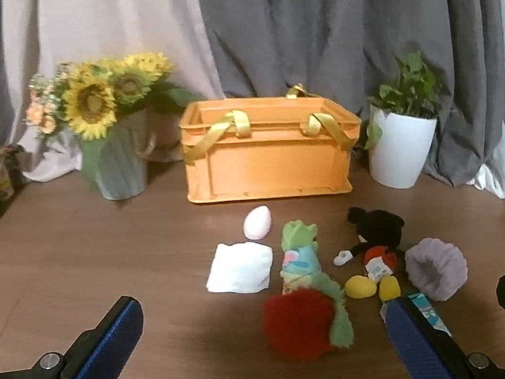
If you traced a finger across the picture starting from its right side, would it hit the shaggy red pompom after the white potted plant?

yes

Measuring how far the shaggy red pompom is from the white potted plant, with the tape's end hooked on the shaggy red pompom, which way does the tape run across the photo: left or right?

right

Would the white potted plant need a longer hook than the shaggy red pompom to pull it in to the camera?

yes

